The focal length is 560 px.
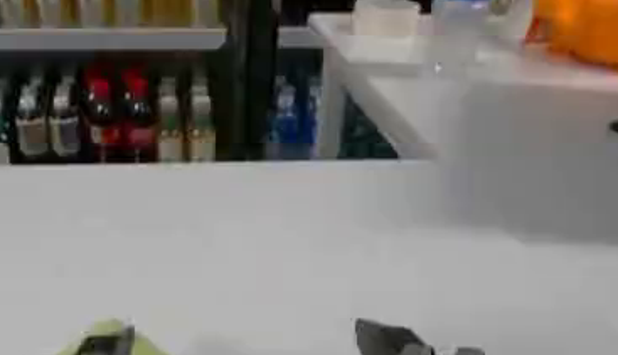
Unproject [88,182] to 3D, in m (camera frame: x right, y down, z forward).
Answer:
(-0.166, 0.003, 0.402)

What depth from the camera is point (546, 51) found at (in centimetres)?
88.1

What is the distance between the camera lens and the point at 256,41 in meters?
1.051

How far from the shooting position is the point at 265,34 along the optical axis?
1.050 metres

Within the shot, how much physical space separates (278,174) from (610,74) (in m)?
0.558

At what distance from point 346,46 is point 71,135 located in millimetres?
618

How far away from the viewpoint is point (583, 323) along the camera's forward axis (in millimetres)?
319

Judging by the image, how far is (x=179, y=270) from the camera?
32.1 centimetres

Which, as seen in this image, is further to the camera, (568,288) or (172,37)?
(172,37)

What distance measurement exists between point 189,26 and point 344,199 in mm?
799

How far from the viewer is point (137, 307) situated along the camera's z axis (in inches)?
11.34

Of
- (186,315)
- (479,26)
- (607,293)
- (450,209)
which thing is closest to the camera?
(186,315)

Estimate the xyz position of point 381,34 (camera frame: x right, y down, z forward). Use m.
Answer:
(0.105, -0.214, 0.880)

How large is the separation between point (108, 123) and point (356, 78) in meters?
0.620

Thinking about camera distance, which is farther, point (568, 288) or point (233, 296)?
point (568, 288)

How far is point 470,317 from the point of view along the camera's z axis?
12.30 inches

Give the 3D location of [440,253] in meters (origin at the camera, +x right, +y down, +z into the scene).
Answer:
(0.082, 0.049, 0.367)

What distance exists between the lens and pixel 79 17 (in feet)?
3.441

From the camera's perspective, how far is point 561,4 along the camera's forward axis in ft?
2.703

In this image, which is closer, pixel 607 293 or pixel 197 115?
pixel 607 293

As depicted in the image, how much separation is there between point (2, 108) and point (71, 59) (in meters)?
0.227

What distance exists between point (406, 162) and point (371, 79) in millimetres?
230

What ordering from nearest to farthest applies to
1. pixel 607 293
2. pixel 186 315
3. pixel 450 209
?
pixel 186 315, pixel 607 293, pixel 450 209
